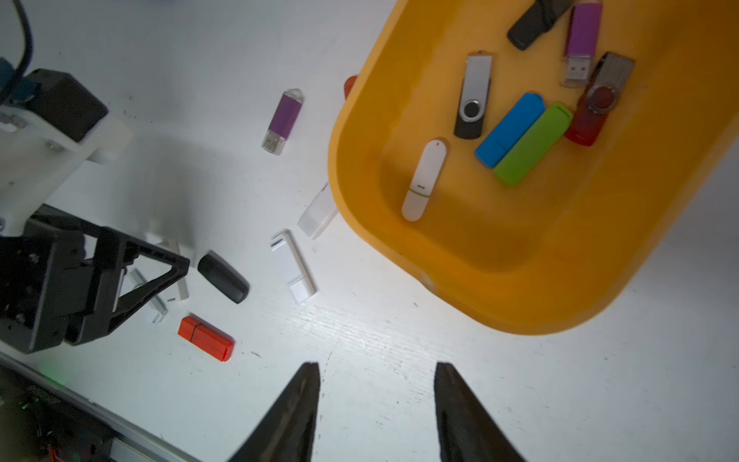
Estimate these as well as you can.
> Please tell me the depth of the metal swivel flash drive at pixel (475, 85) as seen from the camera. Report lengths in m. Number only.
0.182
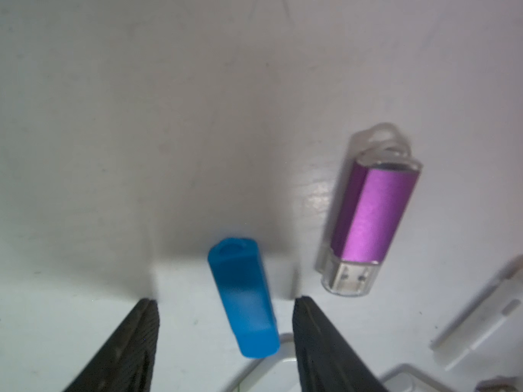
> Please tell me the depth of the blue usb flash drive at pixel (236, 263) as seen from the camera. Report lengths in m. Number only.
0.085
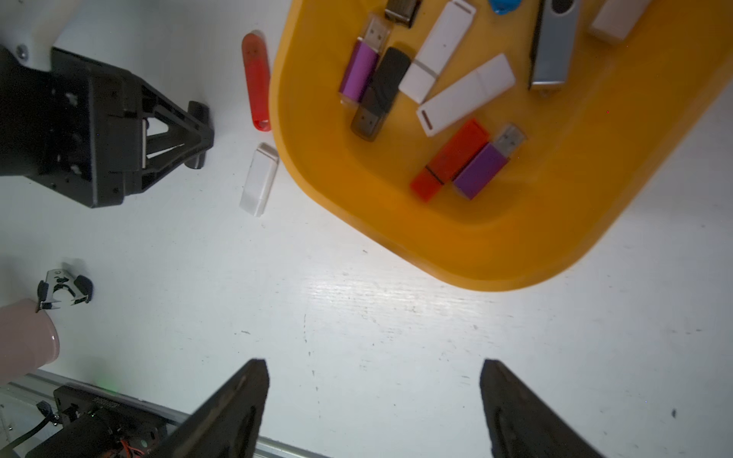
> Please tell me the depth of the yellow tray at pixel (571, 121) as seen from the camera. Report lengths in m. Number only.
0.150
